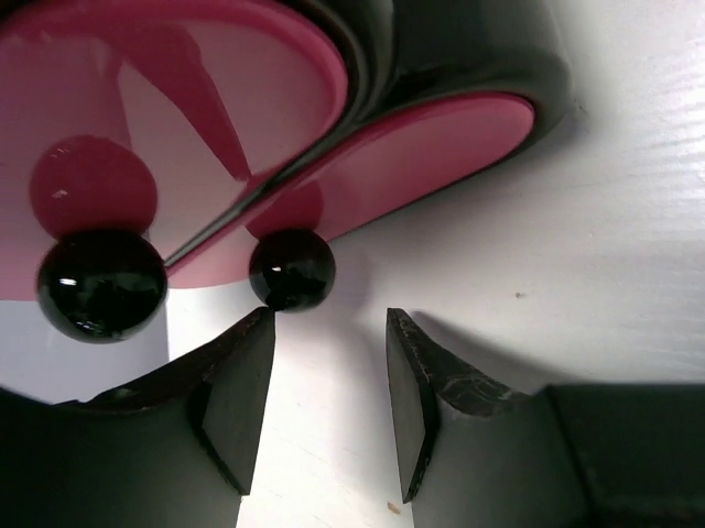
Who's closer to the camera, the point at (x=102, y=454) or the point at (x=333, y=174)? the point at (x=102, y=454)
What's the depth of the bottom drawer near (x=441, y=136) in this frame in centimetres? 9.3 centimetres
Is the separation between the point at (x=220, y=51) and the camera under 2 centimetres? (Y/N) N
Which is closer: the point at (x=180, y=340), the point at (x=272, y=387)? the point at (x=272, y=387)
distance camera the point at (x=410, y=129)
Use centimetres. 8.6 centimetres
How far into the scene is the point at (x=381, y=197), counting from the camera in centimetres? 12.7 centimetres
